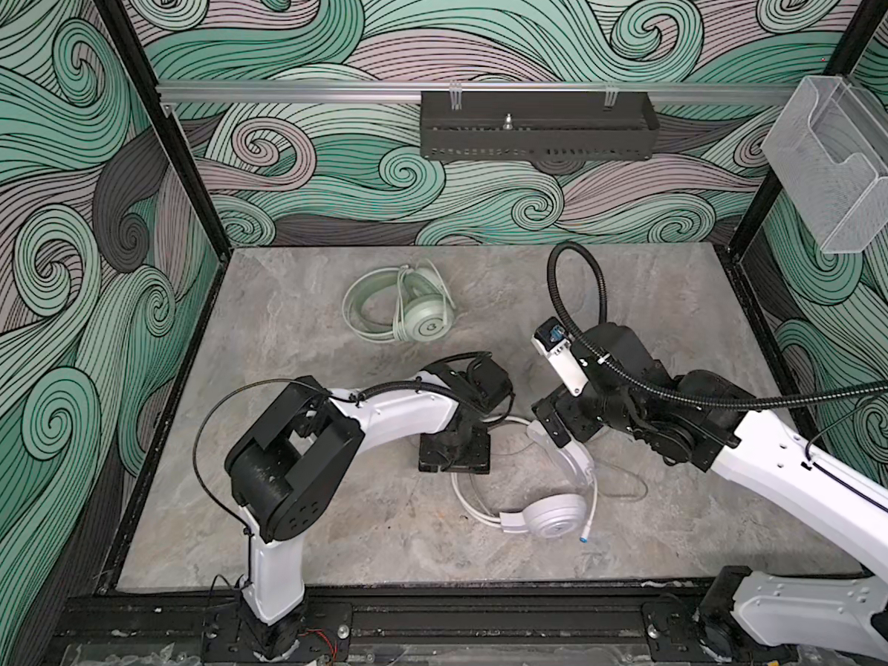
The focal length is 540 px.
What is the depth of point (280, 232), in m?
1.268
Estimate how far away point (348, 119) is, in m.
1.050
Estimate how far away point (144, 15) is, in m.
0.895
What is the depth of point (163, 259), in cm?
104.3
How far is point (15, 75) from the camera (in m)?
0.694
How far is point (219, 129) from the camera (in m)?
1.060
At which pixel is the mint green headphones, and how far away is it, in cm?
(404, 304), 103.6 cm
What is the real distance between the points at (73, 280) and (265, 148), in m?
0.445
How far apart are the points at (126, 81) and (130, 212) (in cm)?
22.8
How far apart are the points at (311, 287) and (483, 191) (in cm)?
42.9
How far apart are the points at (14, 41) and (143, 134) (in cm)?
29.2
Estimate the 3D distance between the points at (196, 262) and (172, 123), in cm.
30.1
